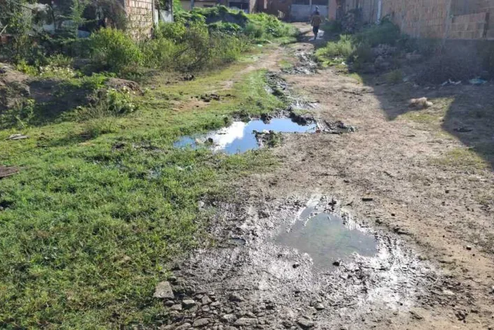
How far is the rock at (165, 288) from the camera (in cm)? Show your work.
Edges: (152, 295), (174, 295)
True size ~ 13.4 cm
Size in the image = 174 - 152 = 22 px
Focal length ~ 410 px
Distance = focal length * true size / size in the image = 410 * 13.4 / 22 = 249.7 cm
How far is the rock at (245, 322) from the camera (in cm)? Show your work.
Edges: (233, 322), (258, 321)
True size ~ 14.2 cm
Size in the image = sqrt((258 - 233)**2 + (322 - 321)**2) = 25 px
Distance = focal length * true size / size in the image = 410 * 14.2 / 25 = 232.9 cm
